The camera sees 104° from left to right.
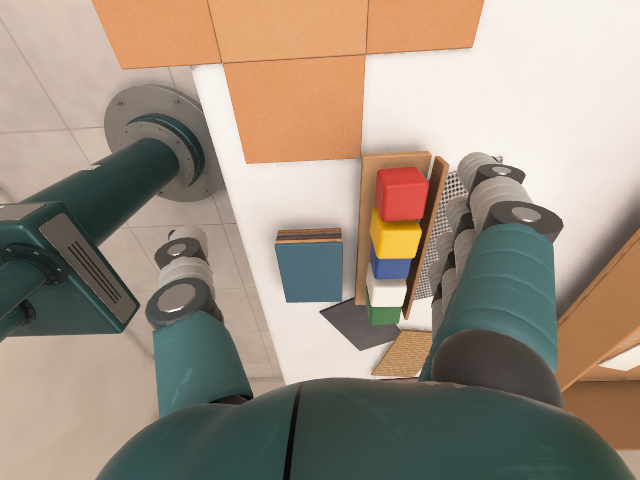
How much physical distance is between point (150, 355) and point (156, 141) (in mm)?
2019

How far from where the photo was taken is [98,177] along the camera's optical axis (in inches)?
26.70

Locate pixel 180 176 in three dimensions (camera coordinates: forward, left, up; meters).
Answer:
(1.026, 0.567, 0.258)

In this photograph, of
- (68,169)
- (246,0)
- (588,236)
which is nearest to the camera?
(246,0)

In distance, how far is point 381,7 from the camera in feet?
0.937

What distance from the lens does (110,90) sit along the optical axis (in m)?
0.963

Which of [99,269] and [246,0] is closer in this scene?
[246,0]

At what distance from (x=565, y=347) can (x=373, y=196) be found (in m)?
0.573

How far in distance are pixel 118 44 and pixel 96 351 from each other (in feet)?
6.818

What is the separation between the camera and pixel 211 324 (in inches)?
3.47

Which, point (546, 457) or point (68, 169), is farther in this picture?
point (68, 169)

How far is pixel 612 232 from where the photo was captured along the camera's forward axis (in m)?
0.482

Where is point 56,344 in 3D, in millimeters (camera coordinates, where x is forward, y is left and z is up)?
(1427, 1489, -590)

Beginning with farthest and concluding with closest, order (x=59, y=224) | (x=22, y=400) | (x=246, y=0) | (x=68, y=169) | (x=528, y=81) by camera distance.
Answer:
(x=22, y=400), (x=68, y=169), (x=59, y=224), (x=528, y=81), (x=246, y=0)

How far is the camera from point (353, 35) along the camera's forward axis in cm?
30.1

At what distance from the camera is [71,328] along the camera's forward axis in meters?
0.529

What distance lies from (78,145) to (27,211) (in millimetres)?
967

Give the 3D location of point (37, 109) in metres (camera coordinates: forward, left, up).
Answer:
(1.003, 1.121, 0.518)

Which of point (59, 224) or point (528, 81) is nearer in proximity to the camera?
point (528, 81)

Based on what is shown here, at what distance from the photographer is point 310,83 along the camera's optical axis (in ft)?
1.084

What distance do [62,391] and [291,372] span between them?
1.579 metres

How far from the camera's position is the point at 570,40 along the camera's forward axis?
30.7 cm

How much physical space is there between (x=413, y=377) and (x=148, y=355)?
7.378 ft
